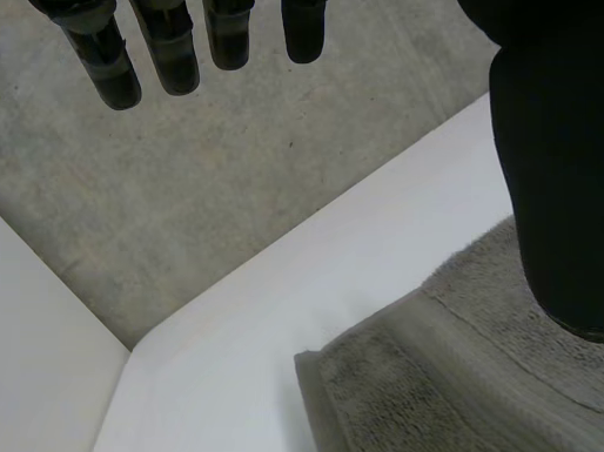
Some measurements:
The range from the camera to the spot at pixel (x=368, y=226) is 50 centimetres.
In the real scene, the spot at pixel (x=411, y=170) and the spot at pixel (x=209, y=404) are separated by 36 centimetres, point to point.
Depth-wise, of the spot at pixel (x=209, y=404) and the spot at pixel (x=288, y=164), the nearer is the spot at pixel (x=209, y=404).
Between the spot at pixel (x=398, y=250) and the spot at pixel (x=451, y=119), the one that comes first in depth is the spot at pixel (x=398, y=250).
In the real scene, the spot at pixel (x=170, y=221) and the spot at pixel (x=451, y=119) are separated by 42 centimetres, point to point.
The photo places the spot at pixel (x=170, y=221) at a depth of 64 centimetres.
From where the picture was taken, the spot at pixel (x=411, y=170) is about 57 centimetres away.
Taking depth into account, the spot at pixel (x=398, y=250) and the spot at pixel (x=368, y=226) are 10 centimetres apart.
